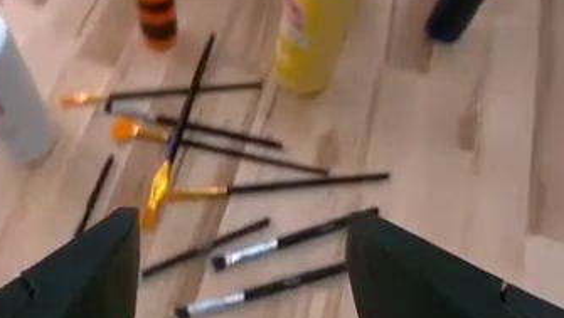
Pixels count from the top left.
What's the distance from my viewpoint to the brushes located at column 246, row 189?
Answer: Approximately 16.9 inches.
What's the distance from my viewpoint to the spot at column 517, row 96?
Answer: Approximately 19.7 inches.
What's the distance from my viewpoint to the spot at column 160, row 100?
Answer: Approximately 18.0 inches.
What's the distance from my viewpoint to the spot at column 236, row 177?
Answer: Approximately 17.1 inches.
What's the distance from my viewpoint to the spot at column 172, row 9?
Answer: Approximately 17.6 inches.
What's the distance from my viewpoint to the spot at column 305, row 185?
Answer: Approximately 17.2 inches.
